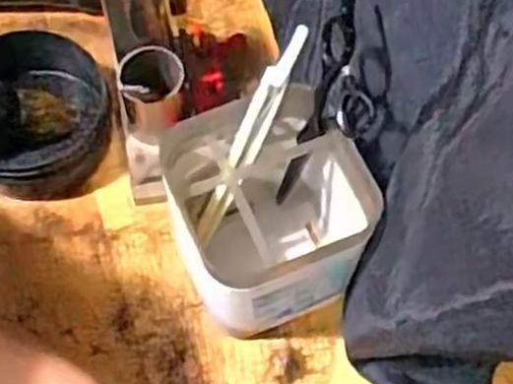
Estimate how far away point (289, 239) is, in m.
0.37
